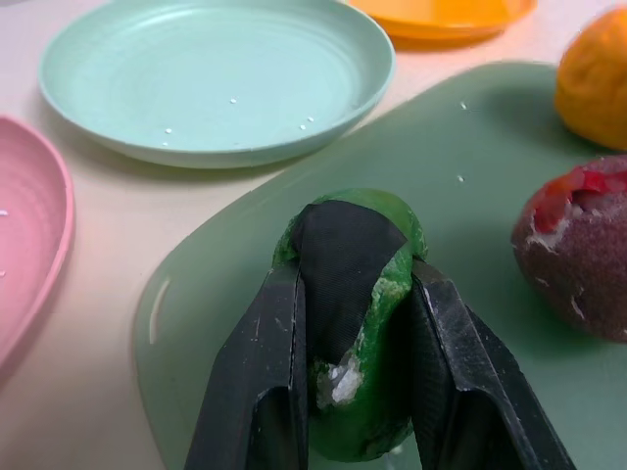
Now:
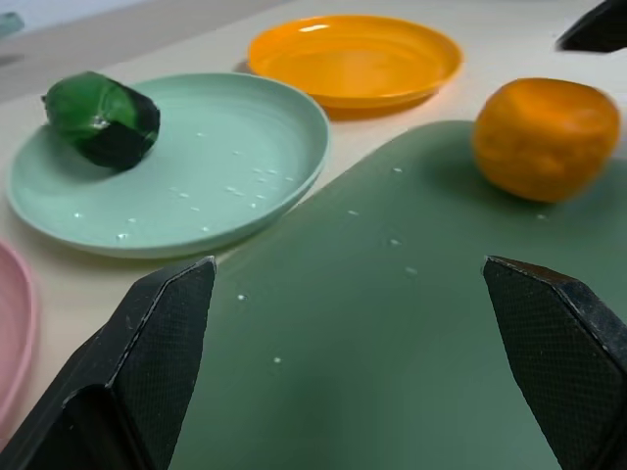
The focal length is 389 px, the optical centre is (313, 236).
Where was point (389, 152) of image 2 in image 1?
[452, 87]
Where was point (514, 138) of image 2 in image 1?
[615, 71]
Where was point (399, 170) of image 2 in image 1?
[464, 106]
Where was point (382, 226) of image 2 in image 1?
[447, 160]
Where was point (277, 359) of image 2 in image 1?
hidden
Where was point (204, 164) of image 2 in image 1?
[249, 79]
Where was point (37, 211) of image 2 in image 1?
[69, 105]
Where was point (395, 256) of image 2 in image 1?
[462, 191]
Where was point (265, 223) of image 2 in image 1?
[320, 144]
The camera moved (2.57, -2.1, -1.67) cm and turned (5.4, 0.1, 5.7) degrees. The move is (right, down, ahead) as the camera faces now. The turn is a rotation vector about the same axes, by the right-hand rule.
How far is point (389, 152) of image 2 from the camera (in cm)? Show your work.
Same point in image 1: (452, 87)
Lens distortion: small
With the camera's turn undone = (452, 87) rotated by (-5.4, -0.1, -5.7) degrees = (434, 115)
Parallax in x = 434 - 389 = 45 px
Pixels from centre = 434 - 313 = 121 px
Depth = (focal length * move right - pixels from centre * move ahead) / parallax = (389 * 2.57 - 121 * (-1.67)) / 45 = (999.73 - (-202.07)) / 45 = 1201.8 / 45 = 26.7 cm
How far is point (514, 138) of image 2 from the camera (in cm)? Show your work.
Same point in image 1: (615, 71)
Lens distortion: small
With the camera's turn undone = (615, 71) rotated by (-5.4, -0.1, -5.7) degrees = (587, 85)
Parallax in x = 587 - 514 = 73 px
Pixels from centre = 587 - 313 = 274 px
Depth = (focal length * move right - pixels from centre * move ahead) / parallax = (389 * 2.57 - 274 * (-1.67)) / 73 = (999.73 - (-457.58)) / 73 = 1457.31 / 73 = 20.0 cm
